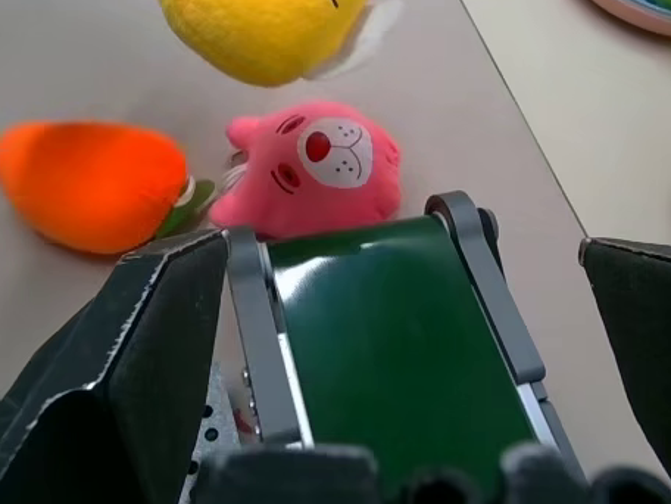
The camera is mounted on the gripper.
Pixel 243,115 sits 34.9 cm from the camera.
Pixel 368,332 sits 22.4 cm from the camera.
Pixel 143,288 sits 7.1 cm from the camera.
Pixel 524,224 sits 33.5 cm from the camera.
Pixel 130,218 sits 27.6 cm from the camera.
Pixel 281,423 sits 20.2 cm from the camera.
